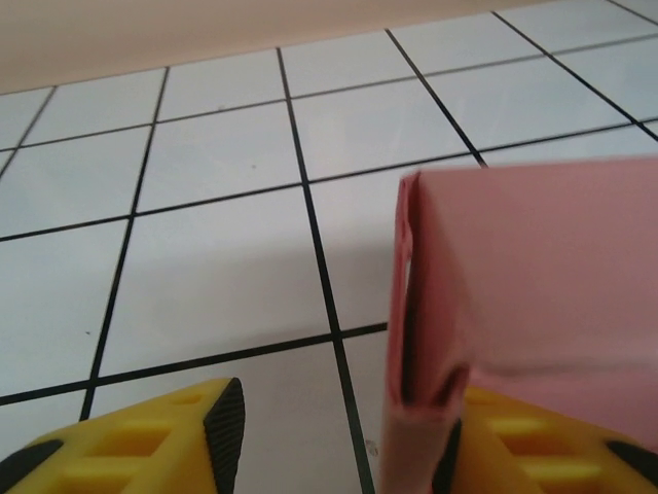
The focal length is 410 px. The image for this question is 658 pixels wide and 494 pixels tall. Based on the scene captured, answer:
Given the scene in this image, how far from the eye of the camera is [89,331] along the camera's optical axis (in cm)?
17.8

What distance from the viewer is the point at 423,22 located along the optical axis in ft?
1.217

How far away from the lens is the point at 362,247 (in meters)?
0.195

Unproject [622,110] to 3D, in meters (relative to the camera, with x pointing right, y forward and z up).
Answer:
(0.182, 0.248, 0.086)

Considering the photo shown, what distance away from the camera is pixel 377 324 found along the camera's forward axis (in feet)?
0.546

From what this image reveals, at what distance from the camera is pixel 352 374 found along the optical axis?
6.04 inches

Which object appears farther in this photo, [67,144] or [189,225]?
[67,144]

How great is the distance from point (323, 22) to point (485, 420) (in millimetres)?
398

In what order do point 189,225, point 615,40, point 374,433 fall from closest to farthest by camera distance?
point 374,433 < point 189,225 < point 615,40

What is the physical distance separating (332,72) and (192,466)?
0.311 metres

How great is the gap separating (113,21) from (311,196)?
0.288 meters

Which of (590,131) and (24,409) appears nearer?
(24,409)

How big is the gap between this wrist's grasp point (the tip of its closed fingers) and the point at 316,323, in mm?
76

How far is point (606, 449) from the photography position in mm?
61

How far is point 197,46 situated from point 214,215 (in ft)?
0.796

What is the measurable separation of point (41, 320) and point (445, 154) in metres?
0.225

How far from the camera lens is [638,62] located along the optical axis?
0.285 meters

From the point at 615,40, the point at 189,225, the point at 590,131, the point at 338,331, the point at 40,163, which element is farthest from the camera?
the point at 615,40

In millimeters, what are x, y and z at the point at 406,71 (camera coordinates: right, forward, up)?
(61, 310, 136)

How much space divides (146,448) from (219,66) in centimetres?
34.4

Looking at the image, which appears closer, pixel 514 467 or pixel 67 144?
pixel 514 467

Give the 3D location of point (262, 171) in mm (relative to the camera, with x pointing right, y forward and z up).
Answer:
(-39, 244, 47)

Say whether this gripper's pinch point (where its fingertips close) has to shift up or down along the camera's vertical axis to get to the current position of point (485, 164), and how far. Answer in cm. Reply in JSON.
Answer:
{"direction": "up", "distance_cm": 8.2}

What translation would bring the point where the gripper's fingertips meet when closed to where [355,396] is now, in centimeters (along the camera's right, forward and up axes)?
(0.9, 5.4, -1.9)

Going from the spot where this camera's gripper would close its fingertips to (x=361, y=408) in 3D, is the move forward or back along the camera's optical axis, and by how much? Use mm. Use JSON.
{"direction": "forward", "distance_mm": 51}

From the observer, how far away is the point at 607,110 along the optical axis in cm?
25.0

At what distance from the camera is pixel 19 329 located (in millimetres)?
183
